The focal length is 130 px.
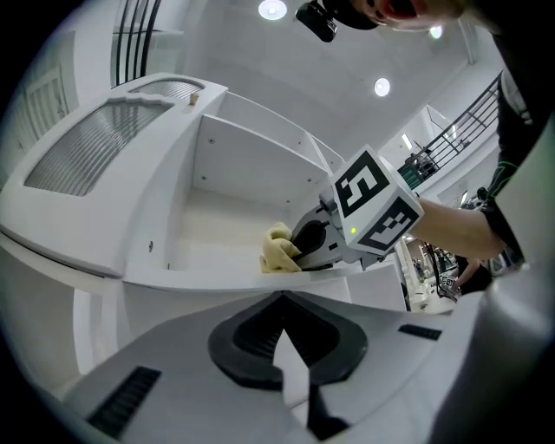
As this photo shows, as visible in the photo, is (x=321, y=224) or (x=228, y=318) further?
(x=321, y=224)

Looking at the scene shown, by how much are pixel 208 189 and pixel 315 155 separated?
41.5 centimetres

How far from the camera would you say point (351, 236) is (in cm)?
10.0

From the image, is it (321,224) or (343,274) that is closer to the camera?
(321,224)

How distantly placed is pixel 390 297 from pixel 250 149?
716 millimetres

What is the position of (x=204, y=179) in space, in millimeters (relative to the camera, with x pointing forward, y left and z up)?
(363, 233, 137)

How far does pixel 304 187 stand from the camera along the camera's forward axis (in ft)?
1.491

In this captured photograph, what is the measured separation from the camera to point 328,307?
73 mm

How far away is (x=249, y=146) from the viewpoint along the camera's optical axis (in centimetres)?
29.7

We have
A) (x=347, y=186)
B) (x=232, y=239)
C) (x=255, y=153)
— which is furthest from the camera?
(x=232, y=239)

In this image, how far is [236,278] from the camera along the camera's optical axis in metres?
0.118

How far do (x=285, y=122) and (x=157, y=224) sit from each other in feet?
2.002

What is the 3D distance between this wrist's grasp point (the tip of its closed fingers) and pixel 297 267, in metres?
0.055

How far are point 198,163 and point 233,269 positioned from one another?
0.313 m

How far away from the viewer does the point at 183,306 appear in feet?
0.820

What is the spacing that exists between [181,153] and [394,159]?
476.2cm

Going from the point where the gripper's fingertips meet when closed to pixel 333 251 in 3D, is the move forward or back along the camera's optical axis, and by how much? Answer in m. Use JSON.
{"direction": "forward", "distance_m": 0.036}

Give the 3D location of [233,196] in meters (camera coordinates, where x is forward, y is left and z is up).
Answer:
(0.451, 0.164, 0.099)

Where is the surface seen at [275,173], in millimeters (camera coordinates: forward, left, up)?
(383, 12, 156)

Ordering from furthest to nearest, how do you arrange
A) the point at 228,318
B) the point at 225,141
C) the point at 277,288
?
the point at 225,141, the point at 277,288, the point at 228,318

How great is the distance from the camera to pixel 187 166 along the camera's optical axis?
0.245m

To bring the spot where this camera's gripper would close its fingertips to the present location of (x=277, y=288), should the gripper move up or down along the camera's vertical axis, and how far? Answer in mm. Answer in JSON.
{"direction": "down", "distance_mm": 22}

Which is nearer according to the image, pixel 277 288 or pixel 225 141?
pixel 277 288

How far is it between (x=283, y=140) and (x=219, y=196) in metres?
0.409

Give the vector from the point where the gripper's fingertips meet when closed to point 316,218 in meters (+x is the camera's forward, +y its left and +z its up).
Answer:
(0.076, -0.047, 0.062)

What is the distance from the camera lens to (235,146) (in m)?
0.288

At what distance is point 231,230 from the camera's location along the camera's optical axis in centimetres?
39.7
